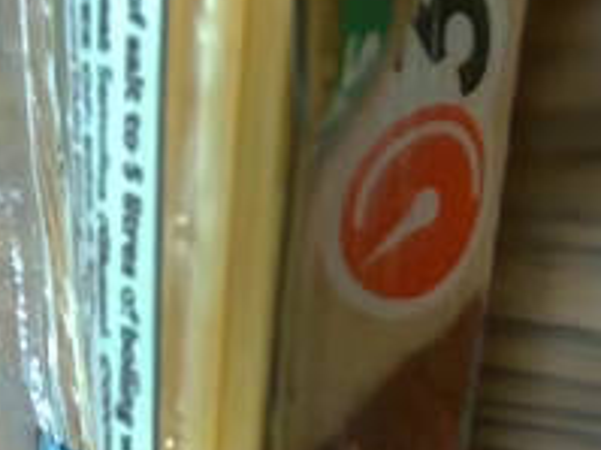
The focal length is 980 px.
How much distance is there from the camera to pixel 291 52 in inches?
2.57

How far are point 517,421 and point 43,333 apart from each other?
0.095 meters

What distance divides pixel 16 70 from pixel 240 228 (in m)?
0.139

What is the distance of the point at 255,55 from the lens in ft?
0.211

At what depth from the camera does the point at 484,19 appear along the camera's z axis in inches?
4.93

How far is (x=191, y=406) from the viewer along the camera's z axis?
0.064 meters

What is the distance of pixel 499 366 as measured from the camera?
15.7 centimetres

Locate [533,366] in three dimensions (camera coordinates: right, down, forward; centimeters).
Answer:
(3.5, 2.2, 15.5)

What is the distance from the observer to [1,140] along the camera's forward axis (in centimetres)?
19.4

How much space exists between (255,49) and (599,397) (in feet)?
0.347

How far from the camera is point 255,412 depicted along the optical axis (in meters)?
0.065

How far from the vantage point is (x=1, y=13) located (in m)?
0.190

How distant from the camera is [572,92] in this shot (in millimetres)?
148

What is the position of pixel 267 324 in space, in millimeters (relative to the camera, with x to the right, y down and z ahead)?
(-2, 7, 65)

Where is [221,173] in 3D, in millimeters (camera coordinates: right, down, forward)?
(-5, -3, 64)
